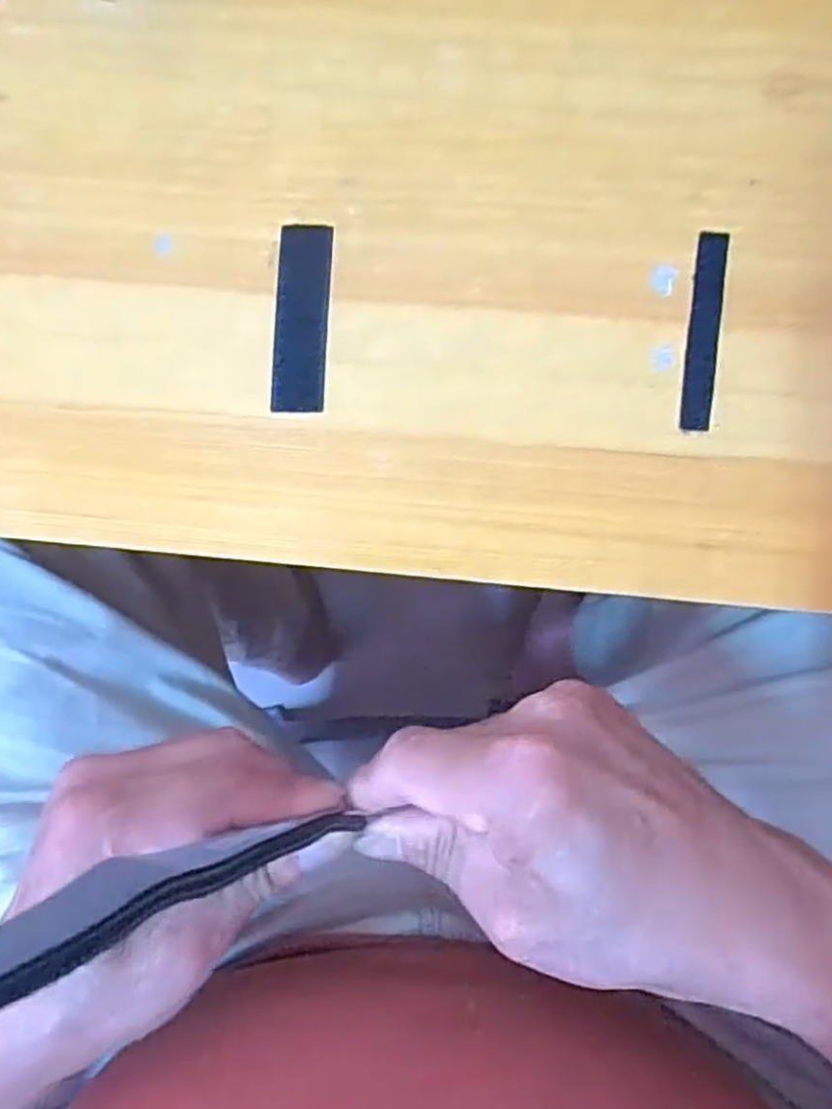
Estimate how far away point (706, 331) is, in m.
0.265
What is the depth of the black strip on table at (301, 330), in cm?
27.7
